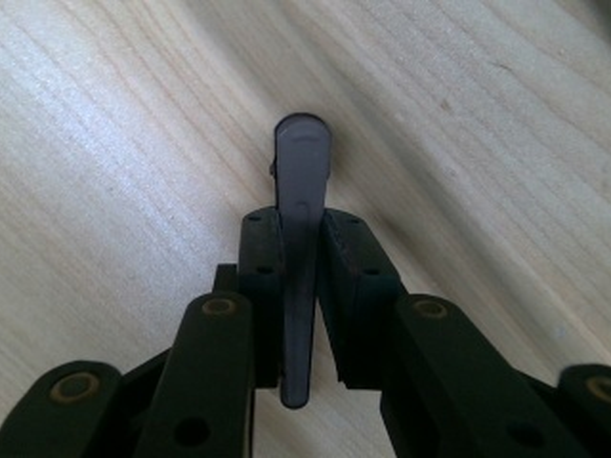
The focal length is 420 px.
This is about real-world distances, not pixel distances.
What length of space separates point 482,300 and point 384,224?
0.035 m

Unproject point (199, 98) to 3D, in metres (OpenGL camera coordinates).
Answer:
(-0.026, 0.033, -0.101)

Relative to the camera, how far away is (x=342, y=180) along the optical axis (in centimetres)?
10.8

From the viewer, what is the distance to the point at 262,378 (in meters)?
0.077

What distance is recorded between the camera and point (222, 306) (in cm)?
7.0

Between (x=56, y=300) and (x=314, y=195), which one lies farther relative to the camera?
(x=56, y=300)

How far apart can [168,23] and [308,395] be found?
0.106 meters

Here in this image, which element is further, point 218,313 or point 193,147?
point 193,147

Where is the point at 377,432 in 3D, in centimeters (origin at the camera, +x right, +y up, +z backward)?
(2.1, -6.1, -12.6)

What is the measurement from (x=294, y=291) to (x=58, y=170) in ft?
0.226

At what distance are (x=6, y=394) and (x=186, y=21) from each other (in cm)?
11.7

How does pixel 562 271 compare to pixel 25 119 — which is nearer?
pixel 25 119

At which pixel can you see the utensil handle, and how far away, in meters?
(298, 237), 0.091 meters

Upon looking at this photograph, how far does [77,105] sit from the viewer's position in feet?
0.325

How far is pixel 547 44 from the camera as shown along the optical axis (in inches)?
4.14

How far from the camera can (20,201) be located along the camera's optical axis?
10.3cm

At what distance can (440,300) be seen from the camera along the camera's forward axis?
0.075 meters

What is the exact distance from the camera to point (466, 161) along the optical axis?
11.0cm
